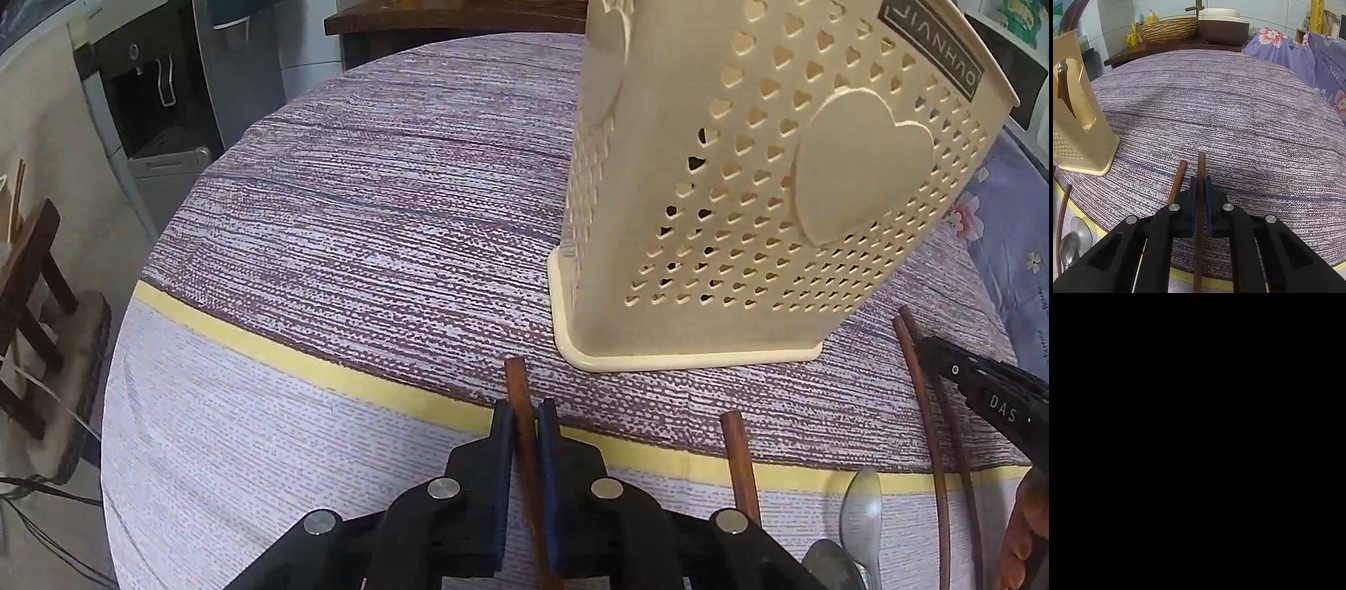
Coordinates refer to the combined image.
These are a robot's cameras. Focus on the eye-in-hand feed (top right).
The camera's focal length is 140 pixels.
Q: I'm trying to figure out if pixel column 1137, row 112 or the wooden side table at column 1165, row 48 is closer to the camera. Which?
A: Pretty sure it's pixel column 1137, row 112.
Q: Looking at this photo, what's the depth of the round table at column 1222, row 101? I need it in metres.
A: The depth is 0.204 m.
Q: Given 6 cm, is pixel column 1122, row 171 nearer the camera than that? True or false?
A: false
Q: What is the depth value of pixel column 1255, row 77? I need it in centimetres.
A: Looks like 26.0 cm.
